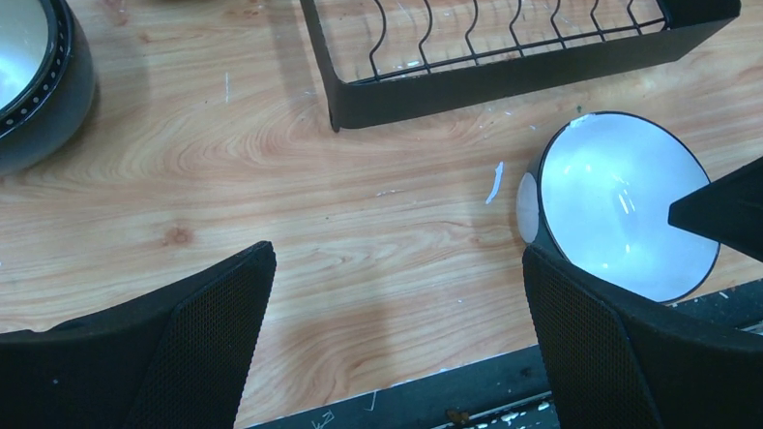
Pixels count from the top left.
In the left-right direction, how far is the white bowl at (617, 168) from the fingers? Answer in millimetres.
right by 137
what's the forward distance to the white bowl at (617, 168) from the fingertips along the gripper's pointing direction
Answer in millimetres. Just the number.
105
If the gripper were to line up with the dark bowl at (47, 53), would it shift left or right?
left
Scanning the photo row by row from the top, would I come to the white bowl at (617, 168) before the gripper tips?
yes
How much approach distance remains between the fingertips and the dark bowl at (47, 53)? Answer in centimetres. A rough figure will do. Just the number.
10
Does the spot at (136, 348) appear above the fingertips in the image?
no
